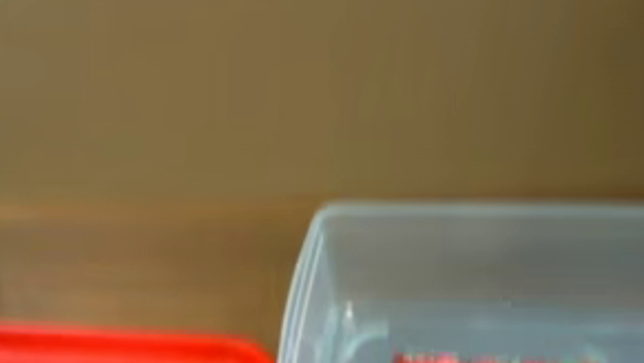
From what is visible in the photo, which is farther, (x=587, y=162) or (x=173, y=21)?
(x=587, y=162)

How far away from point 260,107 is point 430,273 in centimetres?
23.7

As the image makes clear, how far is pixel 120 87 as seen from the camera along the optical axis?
66.8 centimetres

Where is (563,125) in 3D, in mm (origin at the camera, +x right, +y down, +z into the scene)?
(222, -53, 658)

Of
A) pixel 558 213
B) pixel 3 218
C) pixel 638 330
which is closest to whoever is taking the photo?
pixel 558 213

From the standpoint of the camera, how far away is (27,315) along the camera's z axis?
60.0 centimetres

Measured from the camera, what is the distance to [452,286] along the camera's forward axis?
0.536m

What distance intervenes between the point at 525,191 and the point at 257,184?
260 millimetres

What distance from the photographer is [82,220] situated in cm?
70.7

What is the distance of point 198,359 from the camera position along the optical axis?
0.539 metres

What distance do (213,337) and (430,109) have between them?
280 mm

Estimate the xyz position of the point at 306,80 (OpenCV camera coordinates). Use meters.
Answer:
(-0.014, -0.093, 0.651)

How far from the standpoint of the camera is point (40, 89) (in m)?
0.676

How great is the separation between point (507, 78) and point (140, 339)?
1.233 ft

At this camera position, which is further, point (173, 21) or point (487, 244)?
point (173, 21)

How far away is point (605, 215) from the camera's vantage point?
0.483 m

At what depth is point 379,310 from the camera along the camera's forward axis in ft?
1.820

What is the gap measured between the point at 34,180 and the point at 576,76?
1.762 ft

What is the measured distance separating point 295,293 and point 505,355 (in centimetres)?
17.3

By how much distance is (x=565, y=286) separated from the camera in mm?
520

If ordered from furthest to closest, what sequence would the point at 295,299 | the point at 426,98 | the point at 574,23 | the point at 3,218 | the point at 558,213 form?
the point at 3,218 → the point at 426,98 → the point at 574,23 → the point at 558,213 → the point at 295,299

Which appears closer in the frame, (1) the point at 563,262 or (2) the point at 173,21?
(1) the point at 563,262

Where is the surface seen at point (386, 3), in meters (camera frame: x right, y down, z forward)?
(0.055, -0.154, 0.605)
